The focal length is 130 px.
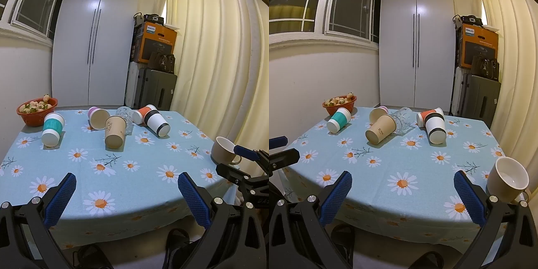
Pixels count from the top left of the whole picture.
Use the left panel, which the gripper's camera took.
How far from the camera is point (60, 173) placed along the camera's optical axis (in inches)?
9.87

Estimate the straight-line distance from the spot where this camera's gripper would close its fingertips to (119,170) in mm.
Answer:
179

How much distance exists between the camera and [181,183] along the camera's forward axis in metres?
0.11

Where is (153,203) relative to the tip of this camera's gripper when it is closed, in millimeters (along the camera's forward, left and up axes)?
(103, -48, -101)

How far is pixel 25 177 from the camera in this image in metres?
0.21

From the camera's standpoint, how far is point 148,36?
3.712 feet

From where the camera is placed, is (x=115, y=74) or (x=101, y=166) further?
(x=115, y=74)

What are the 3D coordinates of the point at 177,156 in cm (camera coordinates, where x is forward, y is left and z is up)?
(38.1, -13.5, -6.8)

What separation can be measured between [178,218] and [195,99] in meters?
1.10

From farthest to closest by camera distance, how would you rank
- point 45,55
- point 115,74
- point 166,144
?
point 115,74 > point 45,55 > point 166,144

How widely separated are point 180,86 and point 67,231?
1471 millimetres

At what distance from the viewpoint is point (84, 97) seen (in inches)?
62.18

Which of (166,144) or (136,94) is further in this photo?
(136,94)

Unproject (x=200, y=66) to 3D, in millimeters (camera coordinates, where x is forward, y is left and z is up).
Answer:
(983, -644, 658)

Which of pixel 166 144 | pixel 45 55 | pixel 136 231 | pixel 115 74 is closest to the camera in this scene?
pixel 136 231

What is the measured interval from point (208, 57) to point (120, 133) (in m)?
1.15

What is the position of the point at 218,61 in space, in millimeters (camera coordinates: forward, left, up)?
(778, -721, 623)

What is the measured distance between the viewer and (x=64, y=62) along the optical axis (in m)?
1.23

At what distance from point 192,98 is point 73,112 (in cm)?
110.2

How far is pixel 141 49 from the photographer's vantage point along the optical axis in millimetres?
1218

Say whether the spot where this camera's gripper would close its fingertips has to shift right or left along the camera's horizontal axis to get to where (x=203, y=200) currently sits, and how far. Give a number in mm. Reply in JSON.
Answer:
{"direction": "right", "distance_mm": 55}

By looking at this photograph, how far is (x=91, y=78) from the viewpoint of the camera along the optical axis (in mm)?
1475

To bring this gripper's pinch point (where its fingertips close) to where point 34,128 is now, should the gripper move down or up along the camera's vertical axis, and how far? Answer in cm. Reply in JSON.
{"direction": "up", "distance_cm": 6.3}

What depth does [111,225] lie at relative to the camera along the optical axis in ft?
0.73

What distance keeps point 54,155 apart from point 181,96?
52.66 inches

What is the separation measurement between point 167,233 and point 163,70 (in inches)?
55.18
